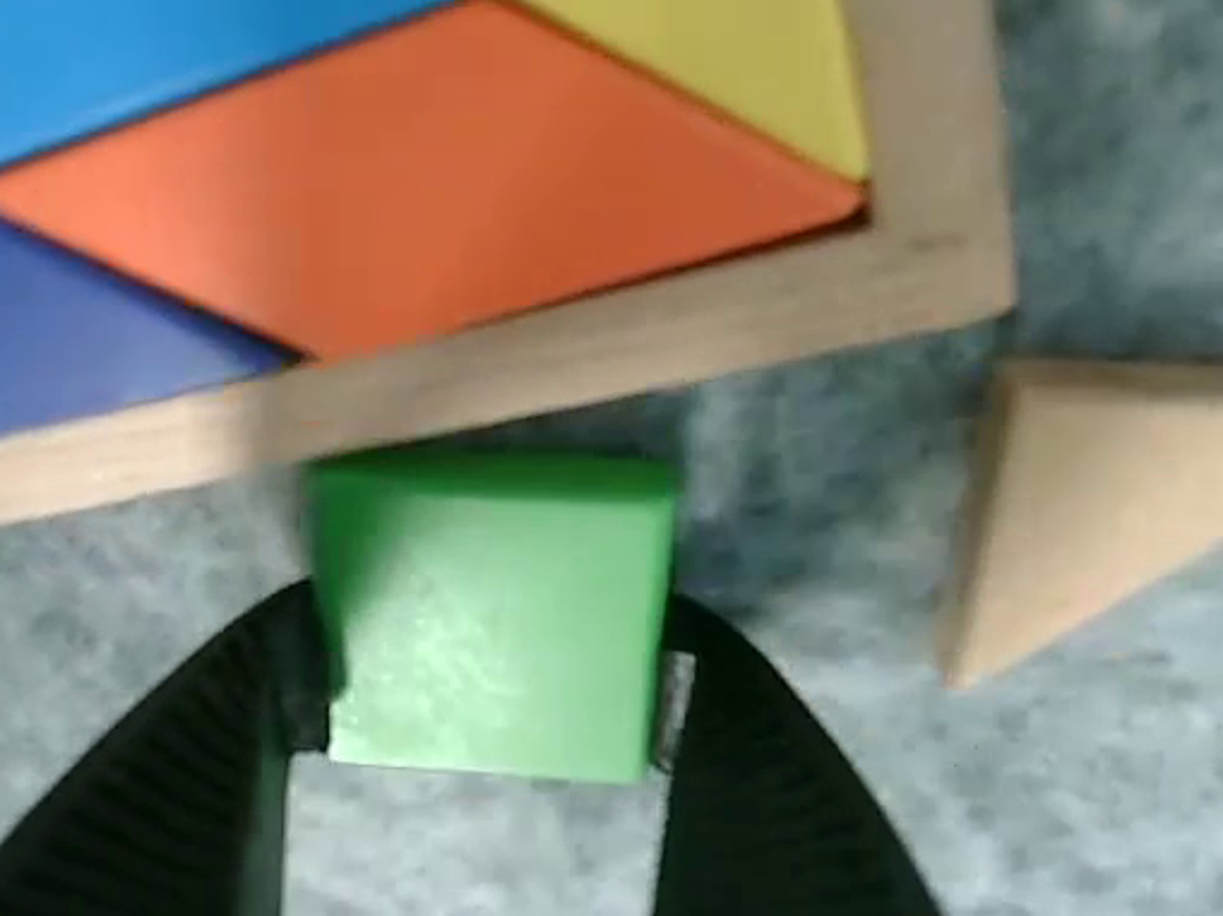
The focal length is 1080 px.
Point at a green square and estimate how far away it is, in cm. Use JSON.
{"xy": [488, 583], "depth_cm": 10.4}
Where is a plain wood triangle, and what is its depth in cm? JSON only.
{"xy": [1096, 498], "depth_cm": 9.8}
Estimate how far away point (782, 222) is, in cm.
8.9
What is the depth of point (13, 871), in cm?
8.0
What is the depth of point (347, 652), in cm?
11.0
